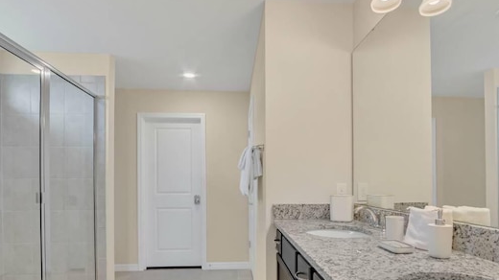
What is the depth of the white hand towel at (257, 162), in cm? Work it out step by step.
Edges: (256, 146), (256, 179)
Physical size: about 24.1 cm
Apparent size = 179 - 146 = 33 px
Focal length: about 320 px
Depth = focal length * physical size / apparent size = 320 * 24.1 / 33 = 233.7 cm
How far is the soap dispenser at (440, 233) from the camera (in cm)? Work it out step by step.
Edges: (441, 207), (438, 258)
Physical size: about 17.8 cm
Apparent size = sqrt((441 - 438)^2 + (258 - 207)^2) = 51 px
Depth = focal length * physical size / apparent size = 320 * 17.8 / 51 = 111.7 cm
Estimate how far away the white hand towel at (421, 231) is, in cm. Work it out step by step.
Edges: (429, 207), (423, 250)
Physical size: about 17.8 cm
Apparent size = sqrt((429 - 423)^2 + (250 - 207)^2) = 43 px
Depth = focal length * physical size / apparent size = 320 * 17.8 / 43 = 132.5 cm
